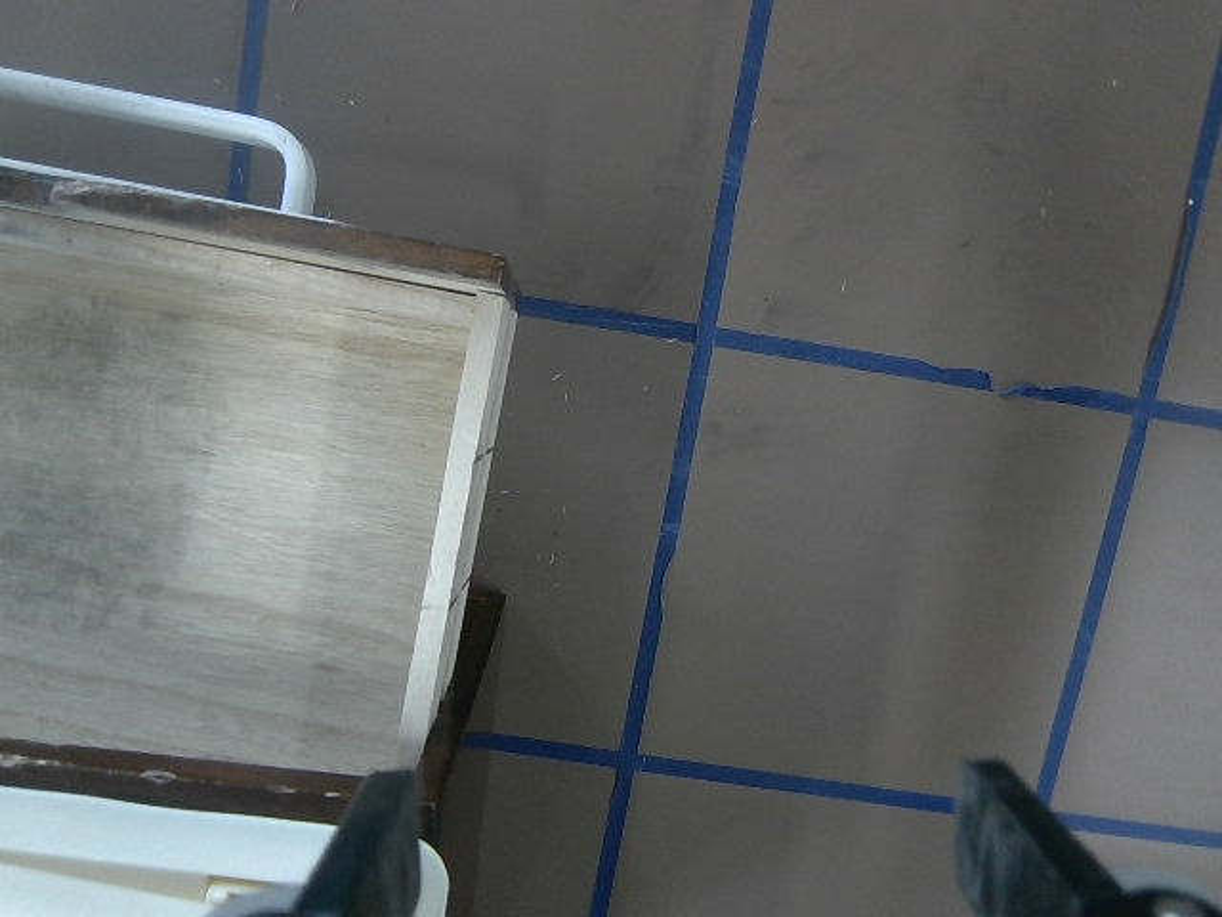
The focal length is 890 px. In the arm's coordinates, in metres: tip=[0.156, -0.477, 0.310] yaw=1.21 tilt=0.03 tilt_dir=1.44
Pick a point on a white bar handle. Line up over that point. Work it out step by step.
White bar handle: at (27, 86)
Going straight down, the gripper lands at: (624, 513)
Error right in the image ≈ -0.206 m
Error up in the image ≈ 0.177 m
Image right, in the arm's axes = (cos(yaw), sin(yaw)) = (cos(1.21), sin(1.21)) = (0.353, 0.936)
Image up, in the arm's axes = (-sin(yaw), cos(yaw)) = (-0.936, 0.353)
Move = error right × image right + error up × image up = -0.206 × (0.353, 0.936) + 0.177 × (-0.936, 0.353) = (-0.238, -0.130) m
Goal = tip + move = (0.156, -0.477) + (-0.238, -0.130) = (-0.082, -0.607) m
Length of the move = √((-0.238)² + (-0.130)²) = 0.271 m
Lined up to begin with (within 0.02 m)? 0.271 ≥ 0.02, so no
